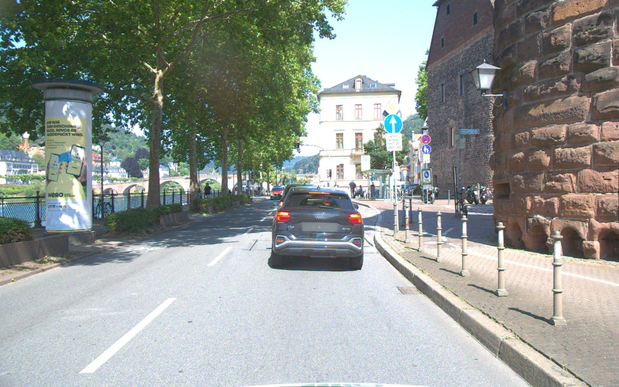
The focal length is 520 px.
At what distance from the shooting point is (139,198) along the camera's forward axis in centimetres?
3122

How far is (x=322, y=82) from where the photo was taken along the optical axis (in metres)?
54.1

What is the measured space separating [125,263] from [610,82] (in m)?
9.91

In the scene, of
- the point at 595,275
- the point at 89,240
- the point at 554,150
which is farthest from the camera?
the point at 89,240

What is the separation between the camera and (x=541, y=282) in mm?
7246

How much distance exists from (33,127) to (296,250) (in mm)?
17024

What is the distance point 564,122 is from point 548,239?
2239 millimetres

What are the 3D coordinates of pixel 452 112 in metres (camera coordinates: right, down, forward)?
(14.04, -7.55, 53.02)

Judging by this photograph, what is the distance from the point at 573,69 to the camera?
31.1ft

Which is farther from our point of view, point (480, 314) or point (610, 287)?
point (610, 287)

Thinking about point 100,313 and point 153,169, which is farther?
point 153,169

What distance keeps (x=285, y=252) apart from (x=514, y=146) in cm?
533

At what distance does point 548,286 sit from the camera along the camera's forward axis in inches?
275

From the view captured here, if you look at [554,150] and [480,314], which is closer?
[480,314]

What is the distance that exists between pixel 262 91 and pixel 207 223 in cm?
1716

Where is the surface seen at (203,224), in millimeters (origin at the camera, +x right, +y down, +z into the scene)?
(-4753, 1406, 22243)

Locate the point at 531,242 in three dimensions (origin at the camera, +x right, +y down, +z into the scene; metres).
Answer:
(4.40, 1.01, 10.56)

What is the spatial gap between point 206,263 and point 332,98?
64690mm

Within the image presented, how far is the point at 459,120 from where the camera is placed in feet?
168

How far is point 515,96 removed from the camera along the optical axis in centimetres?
1077

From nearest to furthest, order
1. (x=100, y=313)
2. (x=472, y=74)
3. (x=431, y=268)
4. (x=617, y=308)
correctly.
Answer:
(x=617, y=308), (x=100, y=313), (x=431, y=268), (x=472, y=74)

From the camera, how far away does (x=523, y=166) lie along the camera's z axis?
1067 centimetres

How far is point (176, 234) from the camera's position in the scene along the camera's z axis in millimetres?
18062
